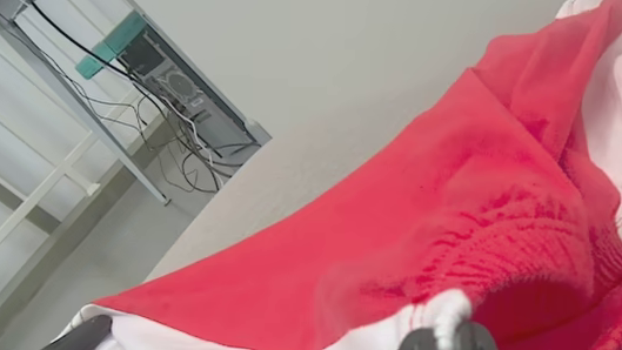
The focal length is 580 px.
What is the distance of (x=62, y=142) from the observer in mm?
2116

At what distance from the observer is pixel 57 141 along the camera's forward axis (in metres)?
2.113

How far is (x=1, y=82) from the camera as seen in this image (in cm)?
204.1

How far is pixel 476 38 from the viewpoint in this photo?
2.532 feet

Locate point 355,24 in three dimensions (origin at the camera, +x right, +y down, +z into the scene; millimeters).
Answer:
(68, -217, 872)

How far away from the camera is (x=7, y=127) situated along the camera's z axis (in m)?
2.007

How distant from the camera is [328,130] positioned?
1.865 ft

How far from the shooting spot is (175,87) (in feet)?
4.788

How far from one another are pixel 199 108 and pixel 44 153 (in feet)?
2.833

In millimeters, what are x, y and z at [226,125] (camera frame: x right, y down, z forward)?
(-193, -116, 1494)

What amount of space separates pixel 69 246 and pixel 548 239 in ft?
6.906

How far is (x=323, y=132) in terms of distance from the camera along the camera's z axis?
572mm

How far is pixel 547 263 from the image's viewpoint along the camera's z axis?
132mm

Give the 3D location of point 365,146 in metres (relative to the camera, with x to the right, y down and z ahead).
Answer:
(0.043, -0.022, 0.460)
